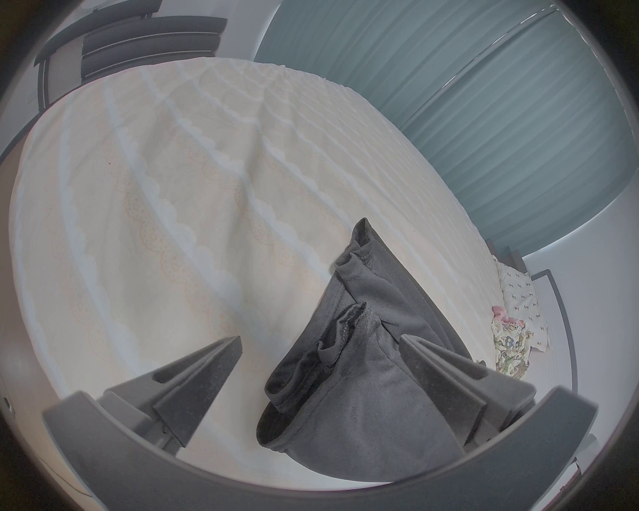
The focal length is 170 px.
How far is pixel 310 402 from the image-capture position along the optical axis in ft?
0.299

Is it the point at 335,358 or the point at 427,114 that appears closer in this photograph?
the point at 335,358

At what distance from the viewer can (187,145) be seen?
0.432 feet

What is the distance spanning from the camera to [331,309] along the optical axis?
0.456 feet

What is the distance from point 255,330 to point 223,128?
0.226 m

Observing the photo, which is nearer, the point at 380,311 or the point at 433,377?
the point at 433,377

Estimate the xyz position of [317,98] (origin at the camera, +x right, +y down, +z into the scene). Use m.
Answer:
(-0.005, -0.441, 0.379)

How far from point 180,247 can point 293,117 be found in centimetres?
28.7

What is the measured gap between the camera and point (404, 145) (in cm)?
68.1

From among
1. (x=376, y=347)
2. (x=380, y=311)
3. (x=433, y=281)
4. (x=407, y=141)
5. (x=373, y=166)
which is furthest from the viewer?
(x=407, y=141)

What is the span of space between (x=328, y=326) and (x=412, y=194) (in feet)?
1.316

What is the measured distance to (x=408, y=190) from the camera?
1.252ft

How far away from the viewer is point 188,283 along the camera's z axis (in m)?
0.096

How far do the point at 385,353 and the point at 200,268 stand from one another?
162 mm

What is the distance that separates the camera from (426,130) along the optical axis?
3.291 ft

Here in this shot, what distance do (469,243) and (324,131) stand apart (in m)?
0.728

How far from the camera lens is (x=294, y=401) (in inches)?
3.46

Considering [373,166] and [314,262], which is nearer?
[314,262]

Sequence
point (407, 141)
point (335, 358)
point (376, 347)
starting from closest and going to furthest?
point (335, 358)
point (376, 347)
point (407, 141)

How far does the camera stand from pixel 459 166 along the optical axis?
3.386 ft

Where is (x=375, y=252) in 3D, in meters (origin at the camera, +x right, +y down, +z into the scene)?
(0.063, -0.004, 0.186)

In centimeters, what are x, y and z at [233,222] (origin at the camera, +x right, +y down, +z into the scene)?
(-6.8, -2.6, 12.8)

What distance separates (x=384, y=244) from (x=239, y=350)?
18.8 centimetres
